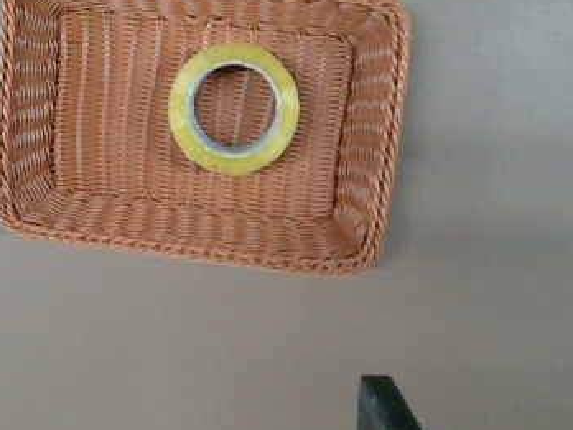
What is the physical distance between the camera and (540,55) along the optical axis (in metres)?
0.61

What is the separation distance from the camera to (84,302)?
2.046 ft

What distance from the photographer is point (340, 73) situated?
1.932ft

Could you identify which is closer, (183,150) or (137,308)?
(183,150)

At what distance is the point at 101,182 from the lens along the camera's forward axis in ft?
1.96

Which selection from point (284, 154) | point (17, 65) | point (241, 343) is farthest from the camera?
point (241, 343)

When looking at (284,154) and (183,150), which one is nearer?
(183,150)

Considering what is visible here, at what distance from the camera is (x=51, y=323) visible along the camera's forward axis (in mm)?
626

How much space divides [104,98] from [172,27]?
3.60 inches

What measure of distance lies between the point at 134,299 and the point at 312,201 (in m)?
0.20

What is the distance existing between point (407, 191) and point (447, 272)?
8.9 centimetres

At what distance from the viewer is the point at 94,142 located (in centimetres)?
58.8

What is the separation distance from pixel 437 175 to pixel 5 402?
488 mm

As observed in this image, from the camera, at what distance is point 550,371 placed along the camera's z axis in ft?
2.20

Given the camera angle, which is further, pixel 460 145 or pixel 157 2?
pixel 460 145

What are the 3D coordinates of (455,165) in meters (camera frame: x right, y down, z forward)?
(0.157, -0.048, 0.622)

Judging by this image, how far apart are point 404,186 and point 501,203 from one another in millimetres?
94

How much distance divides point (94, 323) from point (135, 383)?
0.242ft

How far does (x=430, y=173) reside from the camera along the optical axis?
622 mm

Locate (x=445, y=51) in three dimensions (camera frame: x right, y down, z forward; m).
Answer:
(0.145, -0.151, 0.599)

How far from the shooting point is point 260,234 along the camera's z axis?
0.59 m

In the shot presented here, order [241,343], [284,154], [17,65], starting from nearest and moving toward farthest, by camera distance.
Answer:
[17,65] → [284,154] → [241,343]

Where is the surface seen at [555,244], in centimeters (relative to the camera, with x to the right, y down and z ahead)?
(25.5, 2.7, 64.5)
